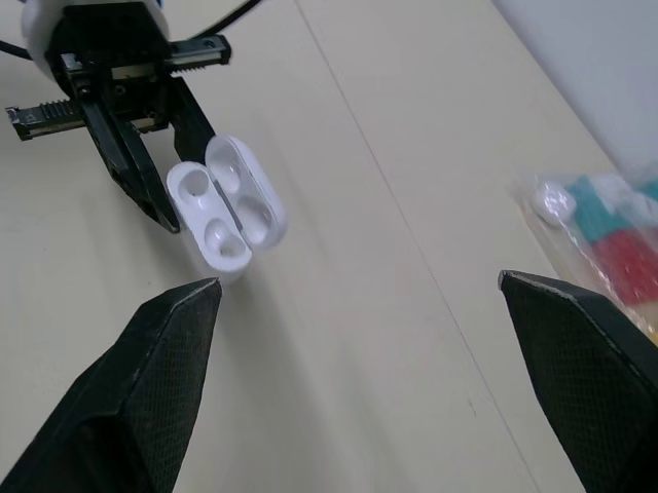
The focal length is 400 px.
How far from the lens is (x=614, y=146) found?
0.545 meters

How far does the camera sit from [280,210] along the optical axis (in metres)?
0.163

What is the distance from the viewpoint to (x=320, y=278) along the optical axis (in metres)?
0.311

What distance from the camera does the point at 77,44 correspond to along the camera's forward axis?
0.526 feet

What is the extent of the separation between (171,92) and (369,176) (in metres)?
0.216

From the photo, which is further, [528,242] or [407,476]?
[528,242]

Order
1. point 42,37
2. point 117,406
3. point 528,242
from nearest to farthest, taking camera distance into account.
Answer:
1. point 117,406
2. point 42,37
3. point 528,242

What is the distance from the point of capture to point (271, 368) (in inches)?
10.53

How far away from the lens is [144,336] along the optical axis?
6.8 centimetres

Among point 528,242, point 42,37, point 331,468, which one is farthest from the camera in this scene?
point 528,242

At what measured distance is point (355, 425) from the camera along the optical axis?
10.58 inches

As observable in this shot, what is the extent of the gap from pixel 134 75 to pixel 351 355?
217 millimetres

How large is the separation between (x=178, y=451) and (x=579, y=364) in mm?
73

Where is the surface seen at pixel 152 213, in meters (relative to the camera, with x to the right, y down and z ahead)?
(-0.078, -0.016, 0.175)

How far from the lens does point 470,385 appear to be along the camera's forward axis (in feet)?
1.029

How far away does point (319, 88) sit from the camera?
407 mm

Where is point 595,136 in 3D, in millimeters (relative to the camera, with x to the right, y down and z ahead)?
(357, -152, 537)

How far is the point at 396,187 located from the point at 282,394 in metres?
0.217

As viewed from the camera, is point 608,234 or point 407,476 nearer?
point 407,476

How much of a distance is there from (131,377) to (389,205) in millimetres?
326

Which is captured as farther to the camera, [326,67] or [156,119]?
[326,67]

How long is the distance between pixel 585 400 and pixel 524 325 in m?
0.024

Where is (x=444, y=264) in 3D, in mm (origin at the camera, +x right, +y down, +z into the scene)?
(101, 14, 359)
